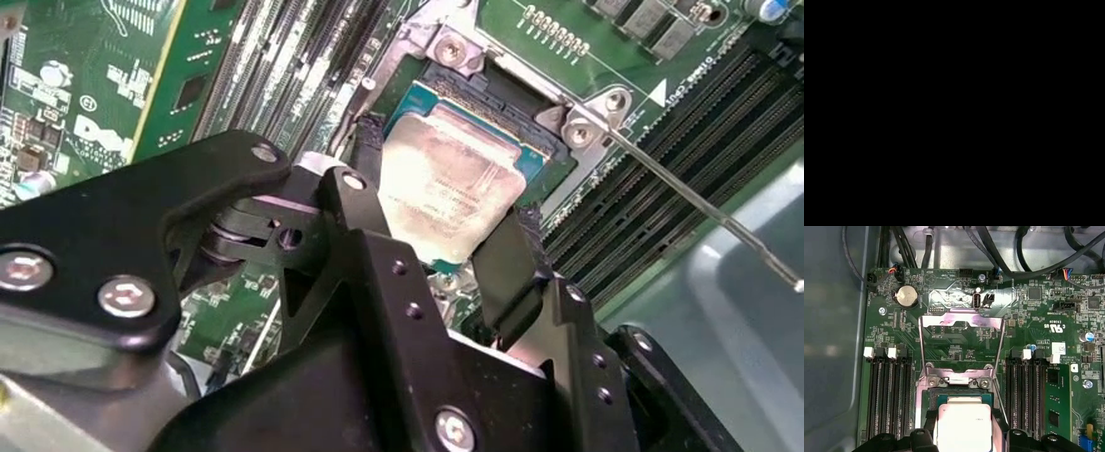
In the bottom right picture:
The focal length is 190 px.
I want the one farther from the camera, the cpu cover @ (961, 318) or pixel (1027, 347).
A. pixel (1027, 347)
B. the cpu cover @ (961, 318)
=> A. pixel (1027, 347)
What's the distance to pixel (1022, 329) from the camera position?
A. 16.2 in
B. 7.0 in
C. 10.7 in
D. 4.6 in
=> B. 7.0 in
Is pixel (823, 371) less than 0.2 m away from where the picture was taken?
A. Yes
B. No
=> A. Yes
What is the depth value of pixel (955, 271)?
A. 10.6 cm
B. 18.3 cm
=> B. 18.3 cm
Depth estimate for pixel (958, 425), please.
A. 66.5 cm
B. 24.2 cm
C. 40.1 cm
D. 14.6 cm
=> D. 14.6 cm
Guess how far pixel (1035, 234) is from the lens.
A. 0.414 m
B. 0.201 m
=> B. 0.201 m
